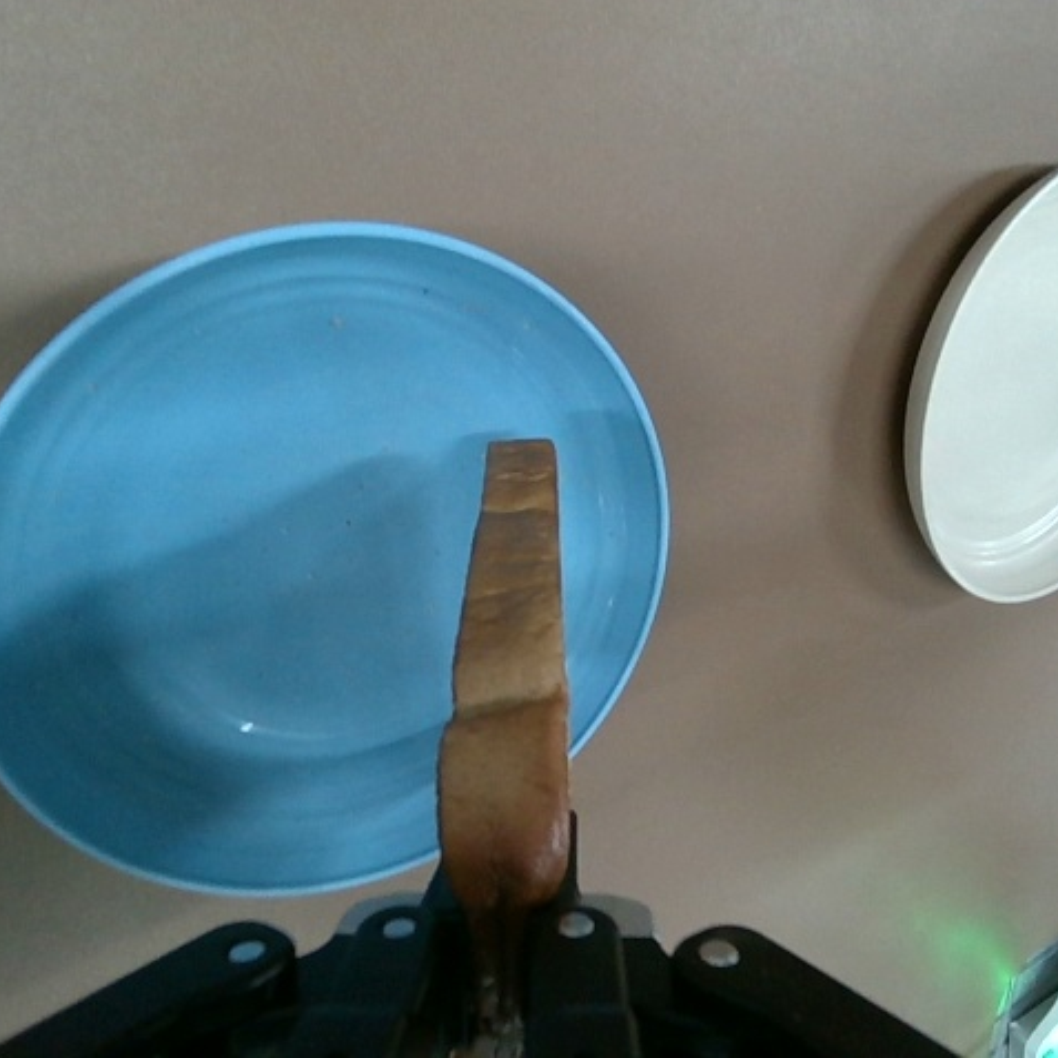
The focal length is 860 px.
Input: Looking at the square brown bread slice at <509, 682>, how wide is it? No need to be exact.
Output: Approx. 0.02m
